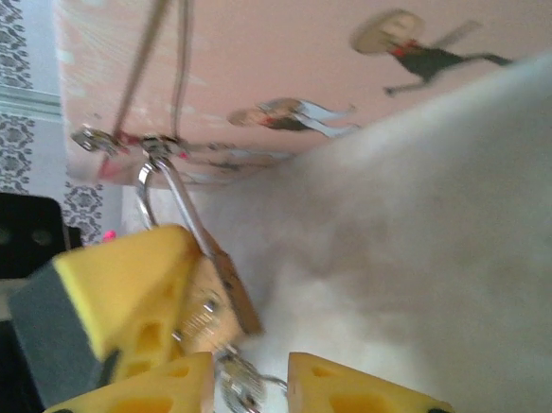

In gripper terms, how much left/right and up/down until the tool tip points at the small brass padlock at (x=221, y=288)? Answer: Adjust 0.3 inches left and 0.4 inches up.
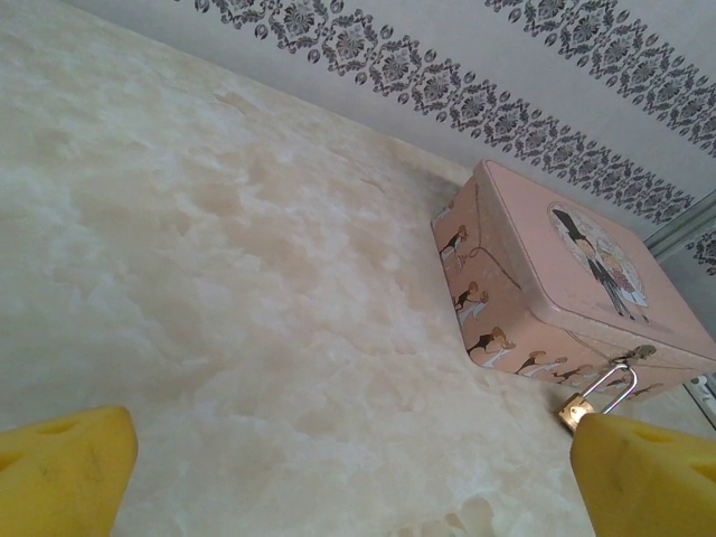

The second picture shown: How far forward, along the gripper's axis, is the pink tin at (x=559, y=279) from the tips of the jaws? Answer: Around 9.0 inches to go.
